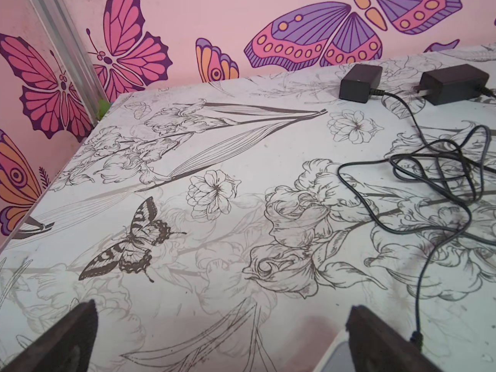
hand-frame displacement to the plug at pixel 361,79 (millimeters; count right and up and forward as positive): (+177, +41, +267)
